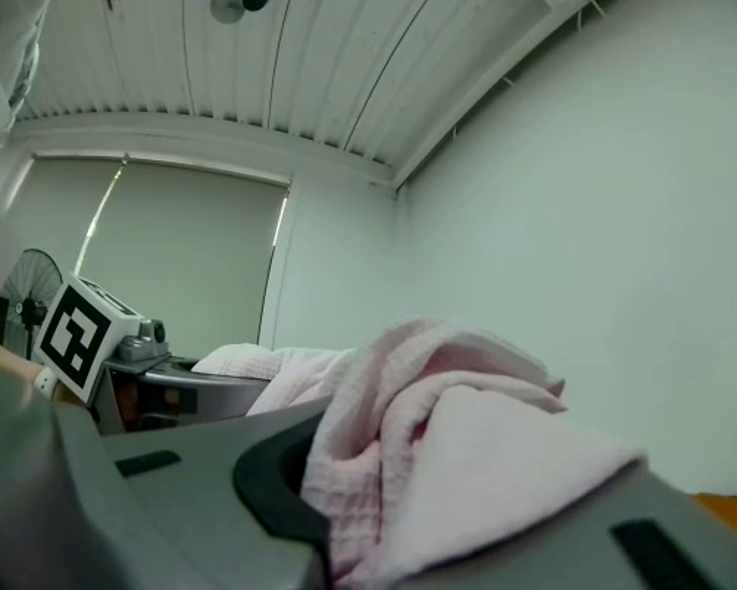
Tell me the distance from the viewpoint to the spot at pixel (x=350, y=222). I need it in m.
approx. 1.80 m

What's the distance from my viewpoint to the spot at pixel (x=343, y=237) (m)?
approx. 1.75 m

Find the distance between the spot at pixel (x=372, y=124) and the camera. I need it in m.
approx. 1.51 m

What distance separates the spot at pixel (x=536, y=114) from the camera (m)?
approx. 0.74 m

From where this photo was taken, how far away is the spot at pixel (x=586, y=362) (m)?
approx. 0.54 m

